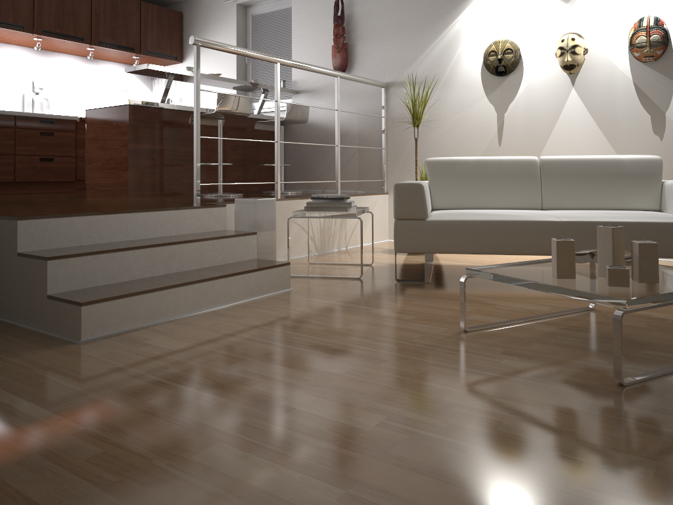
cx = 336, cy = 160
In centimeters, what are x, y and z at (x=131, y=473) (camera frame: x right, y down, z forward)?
(-43, 66, 121)

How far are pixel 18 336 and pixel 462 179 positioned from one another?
8.60ft

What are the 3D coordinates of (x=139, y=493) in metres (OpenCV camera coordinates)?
(-0.39, 0.66, 1.13)

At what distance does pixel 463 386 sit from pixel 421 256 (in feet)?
8.80

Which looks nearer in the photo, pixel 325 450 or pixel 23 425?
pixel 325 450

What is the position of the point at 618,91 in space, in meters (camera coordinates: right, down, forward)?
(2.10, -0.51, 4.29)

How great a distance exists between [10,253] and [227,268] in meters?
0.97

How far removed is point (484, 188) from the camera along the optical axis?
3.72 metres

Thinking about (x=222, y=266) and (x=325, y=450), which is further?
(x=222, y=266)

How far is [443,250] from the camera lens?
315 centimetres

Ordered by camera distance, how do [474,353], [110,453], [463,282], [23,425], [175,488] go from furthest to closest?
[463,282], [474,353], [23,425], [110,453], [175,488]

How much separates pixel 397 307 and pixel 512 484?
1.55m

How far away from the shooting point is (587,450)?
51.2 inches

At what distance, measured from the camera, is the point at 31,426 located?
1.44 m

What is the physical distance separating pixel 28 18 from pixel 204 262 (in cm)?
408

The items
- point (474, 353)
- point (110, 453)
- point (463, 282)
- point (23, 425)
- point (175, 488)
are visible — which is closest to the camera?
point (175, 488)

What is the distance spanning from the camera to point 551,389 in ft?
5.47

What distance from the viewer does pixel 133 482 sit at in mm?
1172

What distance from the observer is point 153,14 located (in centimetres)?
687

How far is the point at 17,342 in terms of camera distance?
2.17 m

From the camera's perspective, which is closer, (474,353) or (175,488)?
(175,488)

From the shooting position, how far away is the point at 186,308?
2.56 meters

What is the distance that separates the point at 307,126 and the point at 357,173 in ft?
2.63
